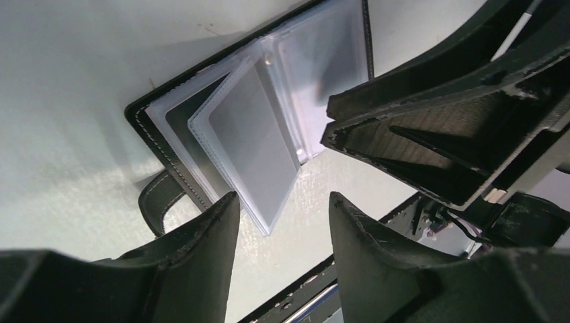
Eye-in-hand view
Prompt: Distance of the point at column 164, row 105 from the lens, in meters?
Response: 0.139 m

Prompt: Which is farther from the spot the photo was taken from, the point at column 272, row 303 or the point at column 450, row 247?
Response: The point at column 450, row 247

Prompt: In this image, which is closer: the point at column 351, row 280 or the point at column 329, row 276?
Response: The point at column 351, row 280

